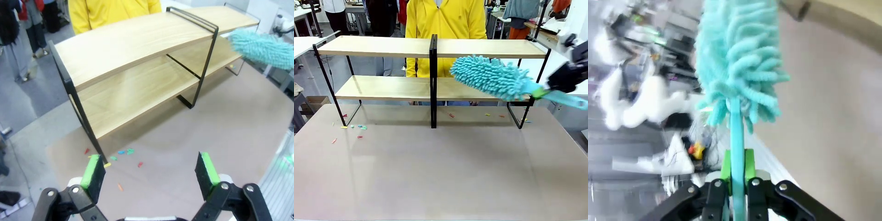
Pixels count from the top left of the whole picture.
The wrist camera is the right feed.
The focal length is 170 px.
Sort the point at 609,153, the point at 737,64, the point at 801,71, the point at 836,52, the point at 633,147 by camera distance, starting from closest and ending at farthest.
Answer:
the point at 737,64, the point at 836,52, the point at 801,71, the point at 609,153, the point at 633,147

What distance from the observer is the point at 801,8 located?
1.441 feet

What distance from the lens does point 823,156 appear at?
382mm

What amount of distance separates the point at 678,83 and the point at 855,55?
251.0cm

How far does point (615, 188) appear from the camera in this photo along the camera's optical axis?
2.554m

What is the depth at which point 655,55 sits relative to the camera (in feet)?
6.777

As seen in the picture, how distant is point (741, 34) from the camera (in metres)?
0.104

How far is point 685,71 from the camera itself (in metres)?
2.294

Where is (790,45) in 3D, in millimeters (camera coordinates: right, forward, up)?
(174, 474, 217)

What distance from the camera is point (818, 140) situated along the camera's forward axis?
397 mm

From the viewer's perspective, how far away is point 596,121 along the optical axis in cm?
320.1

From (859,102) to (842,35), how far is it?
0.185 meters

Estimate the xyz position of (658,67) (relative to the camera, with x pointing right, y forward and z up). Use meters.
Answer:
(-1.021, 2.009, 0.635)

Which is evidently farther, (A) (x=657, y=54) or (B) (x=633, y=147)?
(B) (x=633, y=147)

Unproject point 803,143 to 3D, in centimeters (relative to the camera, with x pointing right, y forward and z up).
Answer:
(18.9, 42.9, -8.1)

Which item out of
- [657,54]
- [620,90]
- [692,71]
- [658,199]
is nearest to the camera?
[620,90]

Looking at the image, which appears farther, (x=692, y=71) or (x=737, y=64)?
(x=692, y=71)

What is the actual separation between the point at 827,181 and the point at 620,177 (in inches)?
145.95

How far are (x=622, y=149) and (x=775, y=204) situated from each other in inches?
166.90

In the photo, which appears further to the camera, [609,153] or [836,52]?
[609,153]

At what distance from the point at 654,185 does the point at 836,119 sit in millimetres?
3791

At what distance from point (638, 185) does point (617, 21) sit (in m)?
3.467

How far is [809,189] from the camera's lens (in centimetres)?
39.7
